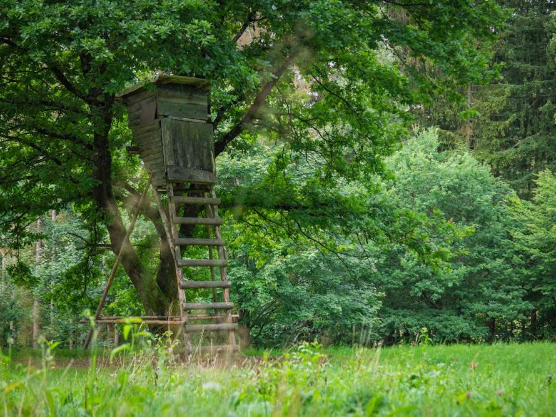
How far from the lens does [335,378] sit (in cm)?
825

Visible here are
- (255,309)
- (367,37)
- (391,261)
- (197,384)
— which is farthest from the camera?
(391,261)

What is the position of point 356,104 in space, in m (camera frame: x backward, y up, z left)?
(-23.22, 2.05, -1.53)

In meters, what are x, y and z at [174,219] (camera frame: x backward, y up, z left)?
(-17.69, -0.17, 1.55)

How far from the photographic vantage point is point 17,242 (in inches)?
958

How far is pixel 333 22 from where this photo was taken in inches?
698

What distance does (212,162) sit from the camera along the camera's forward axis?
19.4 m

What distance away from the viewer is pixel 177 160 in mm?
18984

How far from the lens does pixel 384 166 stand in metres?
23.5

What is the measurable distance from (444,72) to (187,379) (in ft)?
42.0

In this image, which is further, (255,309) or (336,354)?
(255,309)

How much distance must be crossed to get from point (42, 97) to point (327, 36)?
479 cm

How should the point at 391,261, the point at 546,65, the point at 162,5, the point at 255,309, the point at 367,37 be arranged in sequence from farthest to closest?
the point at 546,65 → the point at 391,261 → the point at 255,309 → the point at 367,37 → the point at 162,5

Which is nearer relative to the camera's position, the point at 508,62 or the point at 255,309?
the point at 255,309

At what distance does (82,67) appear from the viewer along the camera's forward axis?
57.2 ft

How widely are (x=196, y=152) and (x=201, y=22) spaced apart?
16.1ft

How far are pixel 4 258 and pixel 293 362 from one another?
47816mm

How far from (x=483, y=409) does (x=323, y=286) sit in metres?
36.4

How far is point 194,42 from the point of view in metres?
15.7

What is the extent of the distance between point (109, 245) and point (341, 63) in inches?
219

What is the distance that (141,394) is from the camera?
7.12 metres

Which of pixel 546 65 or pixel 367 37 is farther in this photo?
pixel 546 65

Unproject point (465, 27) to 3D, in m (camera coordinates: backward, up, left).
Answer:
(-19.95, 3.04, -3.16)
